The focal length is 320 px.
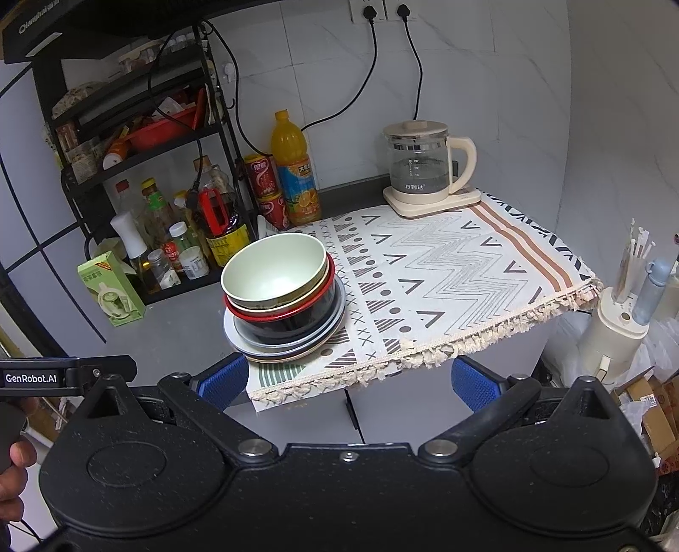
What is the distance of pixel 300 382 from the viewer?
1.387 ft

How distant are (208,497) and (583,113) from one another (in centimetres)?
130.5

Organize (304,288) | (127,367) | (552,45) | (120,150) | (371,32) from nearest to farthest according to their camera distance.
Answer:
1. (127,367)
2. (304,288)
3. (120,150)
4. (371,32)
5. (552,45)

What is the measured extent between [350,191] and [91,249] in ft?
2.290

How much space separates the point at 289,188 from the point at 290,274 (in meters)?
0.295

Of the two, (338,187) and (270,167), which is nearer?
(270,167)

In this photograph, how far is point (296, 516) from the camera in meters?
0.039

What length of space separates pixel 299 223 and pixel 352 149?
0.235 m

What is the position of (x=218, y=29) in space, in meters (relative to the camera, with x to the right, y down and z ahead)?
(-0.289, -0.557, 0.493)

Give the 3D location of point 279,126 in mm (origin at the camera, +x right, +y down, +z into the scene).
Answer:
(-151, -336, 623)

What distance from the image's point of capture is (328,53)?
23.56 inches

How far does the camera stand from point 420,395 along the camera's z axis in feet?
1.924

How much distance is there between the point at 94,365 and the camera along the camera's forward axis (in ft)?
0.451

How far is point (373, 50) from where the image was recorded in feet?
2.018

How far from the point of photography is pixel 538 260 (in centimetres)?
52.6

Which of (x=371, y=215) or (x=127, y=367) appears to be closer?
(x=127, y=367)

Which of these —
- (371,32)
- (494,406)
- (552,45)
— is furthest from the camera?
(552,45)

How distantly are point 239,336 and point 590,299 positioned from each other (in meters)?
0.616

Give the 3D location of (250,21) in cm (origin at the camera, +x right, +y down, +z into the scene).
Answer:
(-22.0, -57.8, 50.2)

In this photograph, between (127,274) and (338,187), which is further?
(338,187)

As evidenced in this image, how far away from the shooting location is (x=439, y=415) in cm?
68.0

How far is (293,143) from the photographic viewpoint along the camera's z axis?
25.10 inches

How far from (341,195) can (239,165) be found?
278 mm
